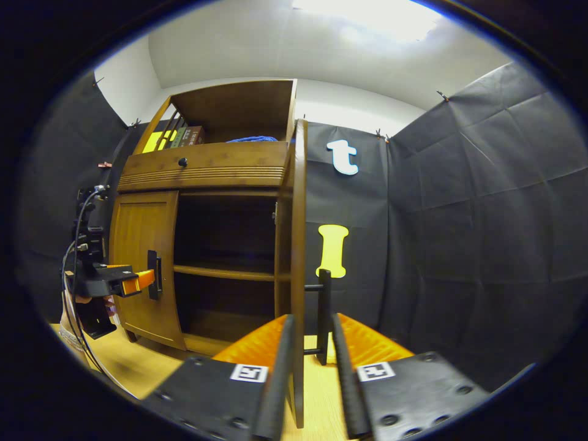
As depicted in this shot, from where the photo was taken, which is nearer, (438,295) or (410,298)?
(438,295)

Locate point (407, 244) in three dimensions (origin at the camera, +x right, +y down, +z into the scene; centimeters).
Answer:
(59.3, 13.9, 89.8)

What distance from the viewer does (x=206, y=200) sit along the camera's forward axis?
0.541 meters

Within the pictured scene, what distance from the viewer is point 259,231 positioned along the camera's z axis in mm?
832

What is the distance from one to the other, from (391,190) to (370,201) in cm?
17.5

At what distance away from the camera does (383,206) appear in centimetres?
111.5

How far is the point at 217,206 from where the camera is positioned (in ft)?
2.087

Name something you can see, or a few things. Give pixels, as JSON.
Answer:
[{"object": "light wooden floor", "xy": [124, 361]}]

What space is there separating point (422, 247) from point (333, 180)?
2.134 ft

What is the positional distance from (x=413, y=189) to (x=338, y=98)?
4.491ft

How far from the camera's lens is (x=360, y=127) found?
1.311 metres

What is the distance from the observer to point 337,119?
56.51 inches

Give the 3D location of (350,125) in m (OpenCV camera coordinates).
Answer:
(0.429, -0.849, 1.333)

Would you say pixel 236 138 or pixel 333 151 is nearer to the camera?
pixel 236 138

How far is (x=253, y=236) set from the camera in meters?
0.825

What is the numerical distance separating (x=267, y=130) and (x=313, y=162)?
348mm

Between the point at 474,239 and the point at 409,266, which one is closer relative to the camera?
the point at 474,239

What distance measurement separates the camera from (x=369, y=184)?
1.133 metres
